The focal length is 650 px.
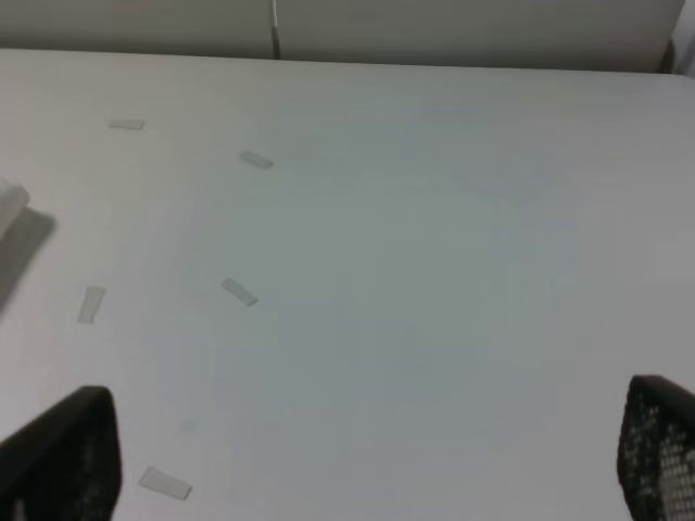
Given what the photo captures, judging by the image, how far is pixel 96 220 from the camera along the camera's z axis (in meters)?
0.471

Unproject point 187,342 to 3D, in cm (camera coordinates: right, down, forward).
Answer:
(-9.4, 4.6, 38.8)

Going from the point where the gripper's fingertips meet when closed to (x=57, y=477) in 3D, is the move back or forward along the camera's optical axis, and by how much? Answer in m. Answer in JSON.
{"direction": "back", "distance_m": 0.024}

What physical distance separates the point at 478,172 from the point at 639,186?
12.3 centimetres

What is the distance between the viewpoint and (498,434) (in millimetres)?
343

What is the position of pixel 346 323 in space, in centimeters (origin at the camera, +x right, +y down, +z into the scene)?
(0.1, 3.6, 40.0)

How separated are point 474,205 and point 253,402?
234 millimetres

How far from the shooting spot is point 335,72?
2.128 ft

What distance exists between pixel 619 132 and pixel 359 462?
397 millimetres

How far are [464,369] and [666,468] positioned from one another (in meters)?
0.272

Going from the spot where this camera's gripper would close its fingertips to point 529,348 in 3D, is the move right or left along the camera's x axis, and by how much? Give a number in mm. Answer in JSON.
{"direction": "right", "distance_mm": 104}

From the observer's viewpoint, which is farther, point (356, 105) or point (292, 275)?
point (356, 105)

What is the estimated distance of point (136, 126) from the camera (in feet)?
1.870

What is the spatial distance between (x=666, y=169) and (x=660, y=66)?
216 millimetres

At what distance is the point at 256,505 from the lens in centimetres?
31.3

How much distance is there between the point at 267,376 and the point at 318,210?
0.159 meters

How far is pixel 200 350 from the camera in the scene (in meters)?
0.383

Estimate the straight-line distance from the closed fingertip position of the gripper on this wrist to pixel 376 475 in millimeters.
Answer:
218

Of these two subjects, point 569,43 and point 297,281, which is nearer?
point 297,281

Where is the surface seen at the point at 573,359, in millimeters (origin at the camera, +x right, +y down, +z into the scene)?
(133, 55, 382)

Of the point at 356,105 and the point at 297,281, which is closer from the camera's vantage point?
the point at 297,281

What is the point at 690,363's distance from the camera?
0.381 meters

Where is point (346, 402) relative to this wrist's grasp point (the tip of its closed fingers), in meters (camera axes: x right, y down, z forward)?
(-0.004, 0.045, 0.238)

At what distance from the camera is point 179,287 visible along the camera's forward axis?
1.385 feet

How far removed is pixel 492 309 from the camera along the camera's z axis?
412 millimetres
